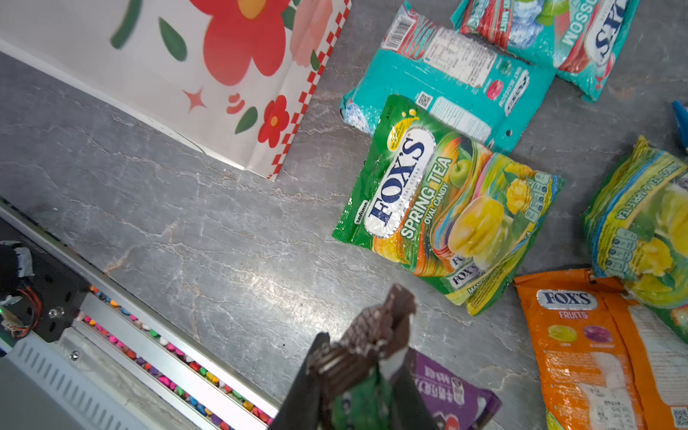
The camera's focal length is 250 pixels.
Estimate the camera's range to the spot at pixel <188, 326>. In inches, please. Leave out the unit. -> 11.1
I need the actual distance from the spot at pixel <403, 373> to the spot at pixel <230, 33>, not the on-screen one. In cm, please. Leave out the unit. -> 18.3
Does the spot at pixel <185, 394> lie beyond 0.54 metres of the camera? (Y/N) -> N
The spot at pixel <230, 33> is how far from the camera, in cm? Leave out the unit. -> 14.8
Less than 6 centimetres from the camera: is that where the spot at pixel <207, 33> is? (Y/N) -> N
